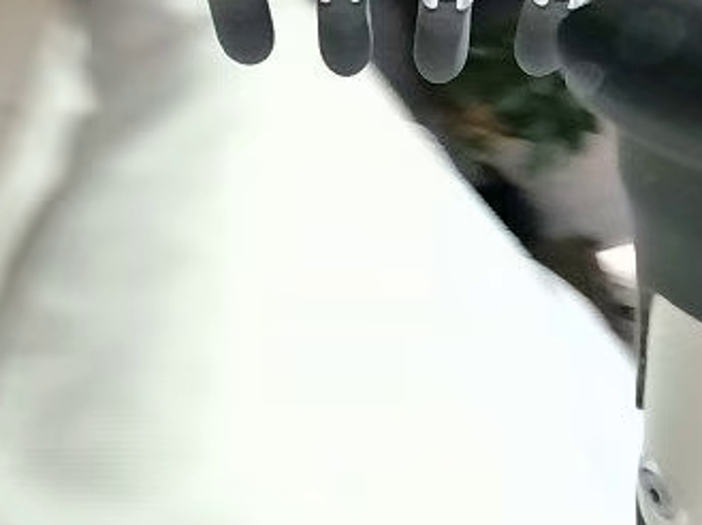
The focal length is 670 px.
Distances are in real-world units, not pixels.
* **direct distance the spot at x=242, y=37–the spot at x=671, y=351:** 0.12 metres
* **the spot at x=656, y=62 to the spot at x=434, y=56 straight line:** 0.13 metres
* **estimated depth of the spot at x=242, y=37:** 0.16 metres
* **the spot at x=671, y=351 distance from lens:** 0.08 metres
* **estimated depth of the spot at x=645, y=261:** 0.08 metres
